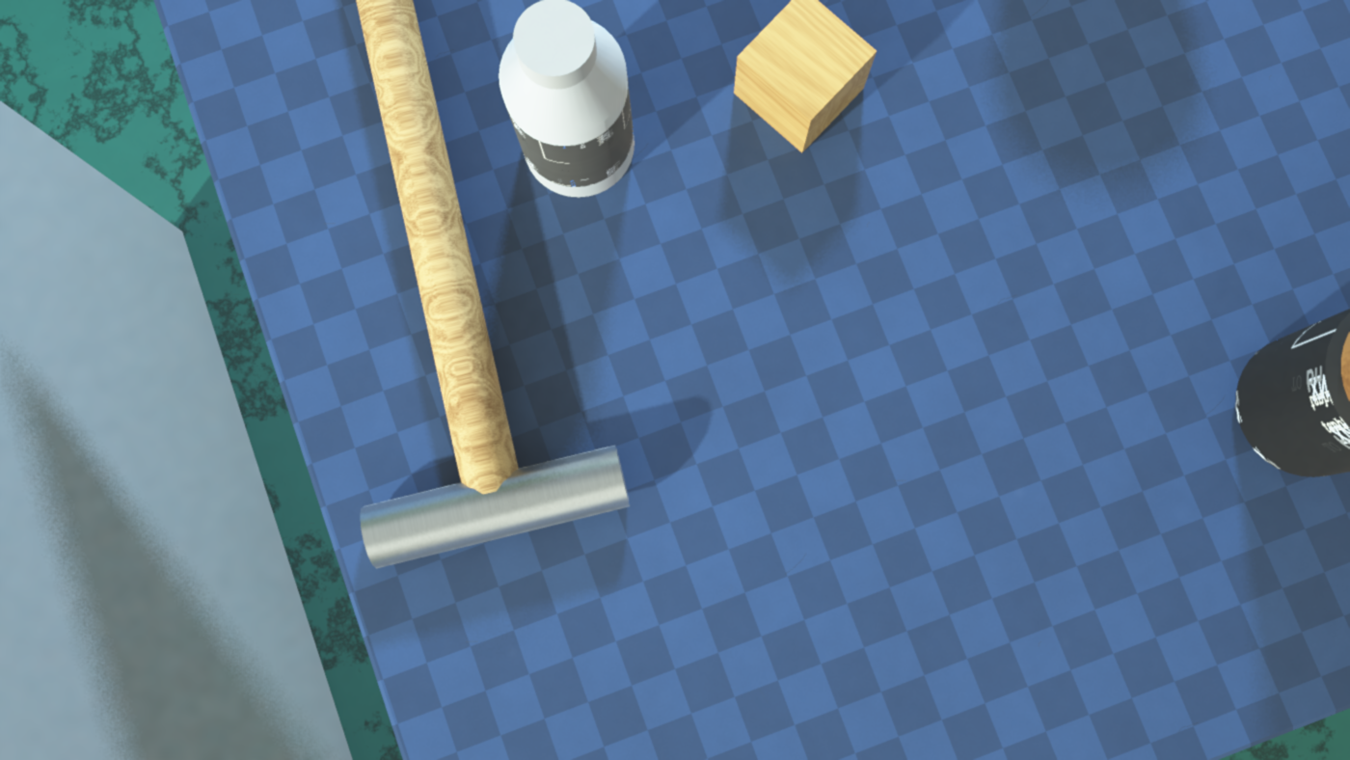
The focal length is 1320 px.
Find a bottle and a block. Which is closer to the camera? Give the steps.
Bottle: pixel (568, 98), depth ≈ 50.3 cm
Block: pixel (802, 70), depth ≈ 56.2 cm
Compare the depths: 50.3 < 56.2
Closer: bottle
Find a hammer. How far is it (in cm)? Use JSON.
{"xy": [458, 340], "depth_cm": 56.2}
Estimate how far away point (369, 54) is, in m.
0.59
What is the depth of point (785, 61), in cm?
56.3
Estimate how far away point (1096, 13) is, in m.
0.61
